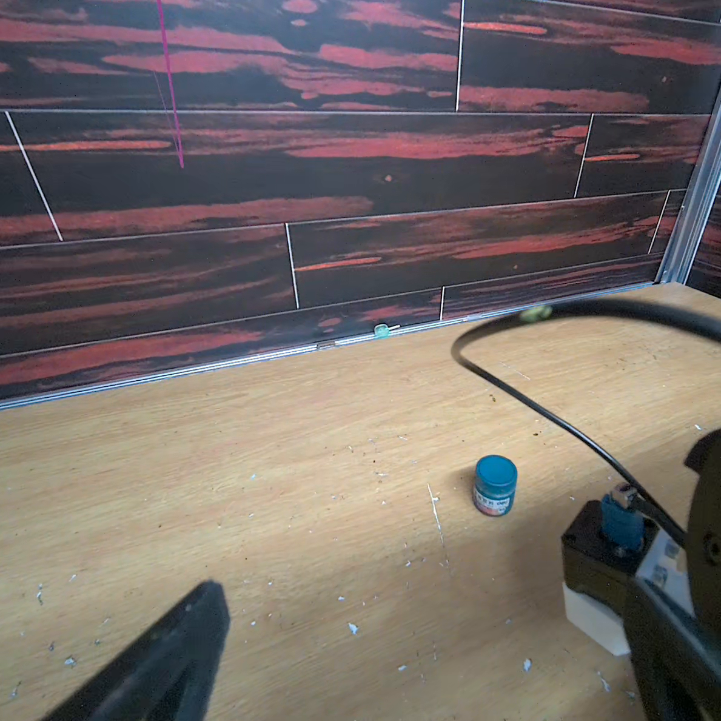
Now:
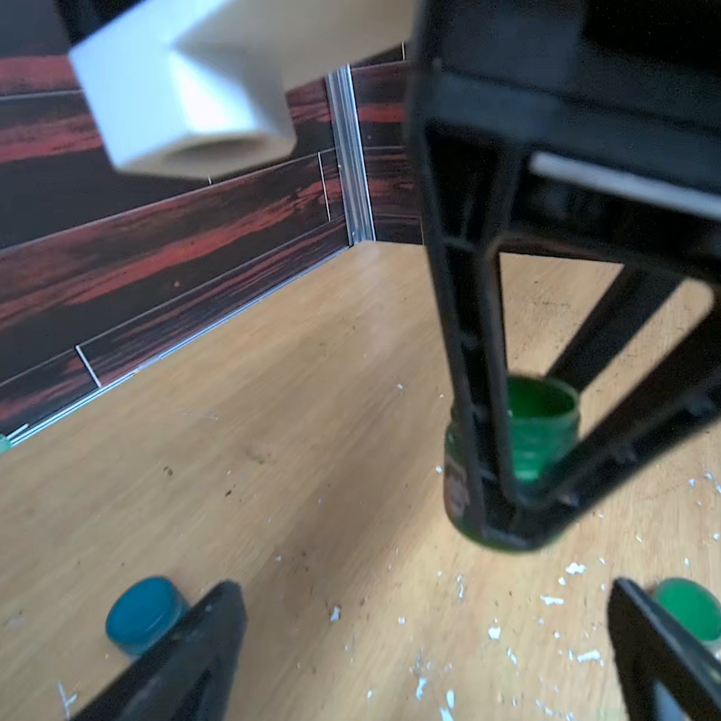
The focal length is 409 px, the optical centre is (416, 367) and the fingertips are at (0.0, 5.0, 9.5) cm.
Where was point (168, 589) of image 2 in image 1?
[513, 470]
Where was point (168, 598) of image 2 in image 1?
[514, 475]
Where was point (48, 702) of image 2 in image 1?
[422, 491]
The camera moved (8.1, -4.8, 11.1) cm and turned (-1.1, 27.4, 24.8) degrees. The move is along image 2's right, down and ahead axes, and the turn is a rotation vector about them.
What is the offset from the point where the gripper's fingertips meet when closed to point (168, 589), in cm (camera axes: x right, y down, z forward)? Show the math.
Match in image 1: (513, 470)
Lens distortion: small
Without the rotation = (513, 470) rotated by (1.1, -27.4, -24.8) degrees = (352, 453)
Parallax in x = 352 − 168 = 184 px
Pixels from centre = 352 − 416 = -64 px
Depth = (focal length × move right − pixels from centre × move ahead) ÷ parallax = (409 × 8.1 − (-64) × 11.1) ÷ 184 = (3312.9 − (-710.4)) ÷ 184 = 4023.3 ÷ 184 = 21.9 cm
Right of the camera ≈ -13.4 cm
Down from the camera ≈ 11.2 cm
From the fingertips = (right, down, depth) − fingertips = (-13.4, 11.2, 21.9) − (0.0, 5.0, 9.5) = (-13.4, 6.2, 12.4) cm
Between the fingers? no
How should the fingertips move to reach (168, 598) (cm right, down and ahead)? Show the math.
Match in image 1: (514, 475)
Lens distortion: small
Without the rotation = (514, 475) rotated by (1.1, -27.4, -24.8) degrees = (355, 456)
Parallax in x = 355 − 168 = 187 px
Pixels from centre = 355 − 416 = -61 px
Depth = (focal length × move right − pixels from centre × move ahead) ÷ parallax = (409 × 8.1 − (-61) × 11.1) ÷ 187 = (3312.9 − (-677.1)) ÷ 187 = 3990 ÷ 187 = 21.3 cm
Right of the camera ≈ -13.0 cm
Down from the camera ≈ 11.3 cm
From the fingertips = (right, down, depth) − fingertips = (-13.0, 11.3, 21.3) − (0.0, 5.0, 9.5) = (-13.0, 6.3, 11.8) cm
Between the fingers? no
